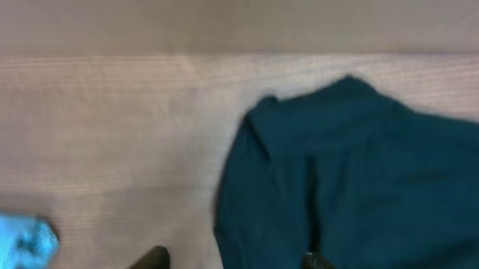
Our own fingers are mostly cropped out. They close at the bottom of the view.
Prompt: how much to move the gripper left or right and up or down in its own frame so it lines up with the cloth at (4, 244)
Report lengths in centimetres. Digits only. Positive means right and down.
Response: [-22.7, 12.4]

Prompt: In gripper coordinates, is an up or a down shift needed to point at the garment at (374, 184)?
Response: down

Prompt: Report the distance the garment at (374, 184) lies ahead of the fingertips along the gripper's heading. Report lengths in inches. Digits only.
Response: 8.0

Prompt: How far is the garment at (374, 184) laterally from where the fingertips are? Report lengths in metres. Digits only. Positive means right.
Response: 0.153

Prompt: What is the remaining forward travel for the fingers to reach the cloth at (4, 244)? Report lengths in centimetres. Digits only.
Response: 14.2

